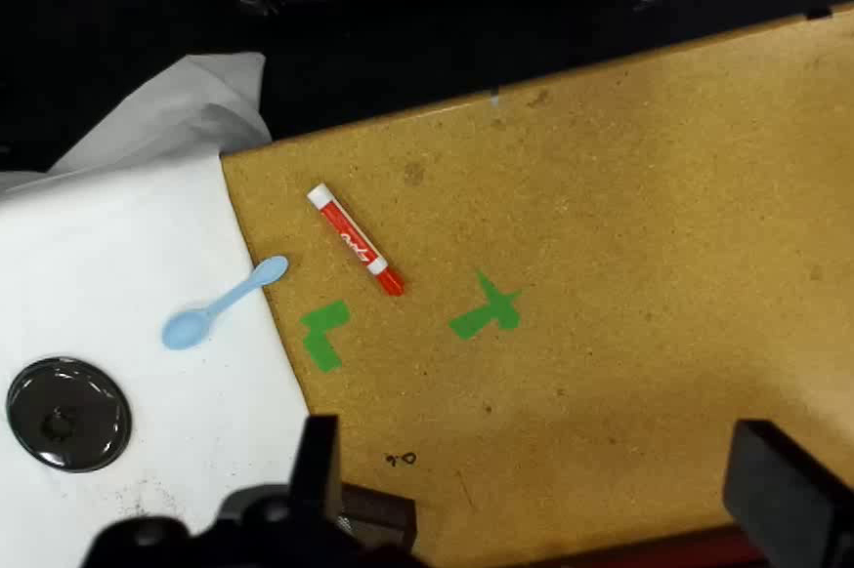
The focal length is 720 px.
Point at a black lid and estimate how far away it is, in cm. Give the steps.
Location: (67, 411)
Edges: (23, 369), (114, 460)
Size in pixels = sqrt((114 - 23)^2 + (460 - 369)^2) = 129 px
True size: about 12.2 cm
Distance from the camera = focal length * true size / size in pixels = 720 * 12.2 / 129 = 68.1 cm
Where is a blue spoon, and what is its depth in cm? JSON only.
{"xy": [190, 325], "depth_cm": 67.8}
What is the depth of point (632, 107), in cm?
60.5
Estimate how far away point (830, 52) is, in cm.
58.4
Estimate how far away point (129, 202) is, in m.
0.643
